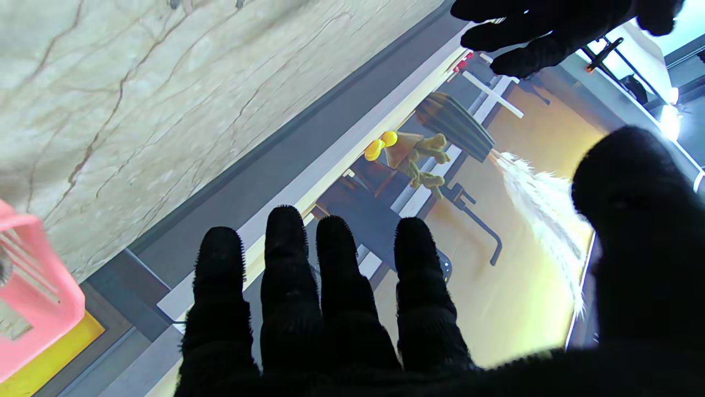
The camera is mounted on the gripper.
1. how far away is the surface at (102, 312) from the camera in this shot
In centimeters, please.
Roughly 36.5 centimeters
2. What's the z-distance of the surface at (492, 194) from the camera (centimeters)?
Roughly 60.9 centimeters
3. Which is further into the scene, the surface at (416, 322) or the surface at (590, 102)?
The surface at (590, 102)
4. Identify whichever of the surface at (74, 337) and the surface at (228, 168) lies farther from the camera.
The surface at (228, 168)
